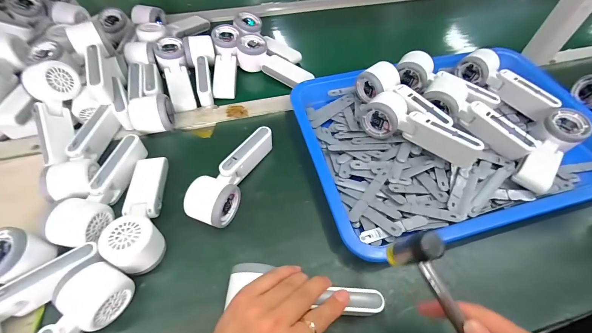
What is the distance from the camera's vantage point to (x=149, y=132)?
454 millimetres

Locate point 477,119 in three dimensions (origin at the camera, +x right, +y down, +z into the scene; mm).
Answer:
(272, -70, 414)

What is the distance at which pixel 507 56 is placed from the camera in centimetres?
55.5

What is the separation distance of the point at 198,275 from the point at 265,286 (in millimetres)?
126

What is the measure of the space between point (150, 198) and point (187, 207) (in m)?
0.063

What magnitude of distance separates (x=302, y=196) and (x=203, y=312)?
0.194m

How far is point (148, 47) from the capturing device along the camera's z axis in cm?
52.4

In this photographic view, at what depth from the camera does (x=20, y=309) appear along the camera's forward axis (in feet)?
1.013

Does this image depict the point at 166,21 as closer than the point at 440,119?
No

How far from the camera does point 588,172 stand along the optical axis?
0.437m

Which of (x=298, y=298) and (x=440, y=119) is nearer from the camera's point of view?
(x=298, y=298)

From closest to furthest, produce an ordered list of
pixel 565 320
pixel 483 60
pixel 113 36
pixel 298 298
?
pixel 298 298
pixel 565 320
pixel 483 60
pixel 113 36

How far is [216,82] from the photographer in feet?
1.718

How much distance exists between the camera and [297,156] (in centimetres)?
45.0

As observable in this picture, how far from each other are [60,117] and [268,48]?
0.378m

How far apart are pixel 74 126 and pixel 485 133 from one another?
64.7cm

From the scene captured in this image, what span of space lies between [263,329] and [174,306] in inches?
6.42

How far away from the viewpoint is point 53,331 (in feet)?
0.898

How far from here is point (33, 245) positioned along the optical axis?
32.1 centimetres

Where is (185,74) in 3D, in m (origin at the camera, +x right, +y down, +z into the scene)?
(-0.211, -0.175, 0.527)

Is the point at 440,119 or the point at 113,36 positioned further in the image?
the point at 113,36

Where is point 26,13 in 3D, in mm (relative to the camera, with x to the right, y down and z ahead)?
(-574, -327, 589)

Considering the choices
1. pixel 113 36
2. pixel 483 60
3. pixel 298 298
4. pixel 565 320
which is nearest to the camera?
pixel 298 298
